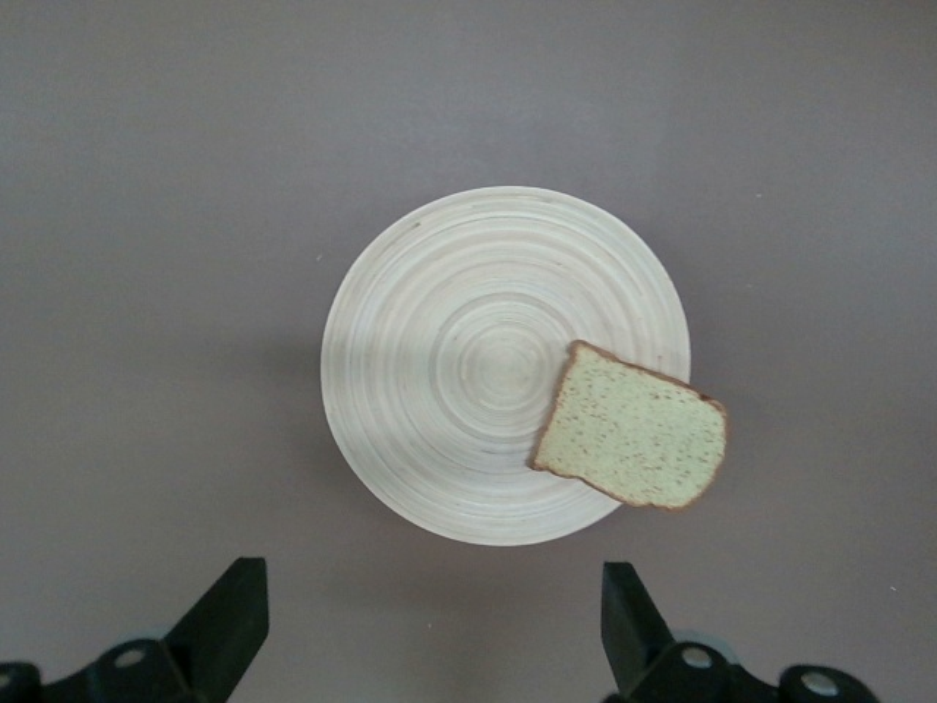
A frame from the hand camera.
**Which direction, right or left, do you sweep the crust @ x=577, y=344 to get it farther from the gripper, as the camera sees it?
A) right
B) left**
A

**To bring the crust within the gripper's grasp, should the gripper travel toward the camera image's left side?
A) yes
B) no**
B

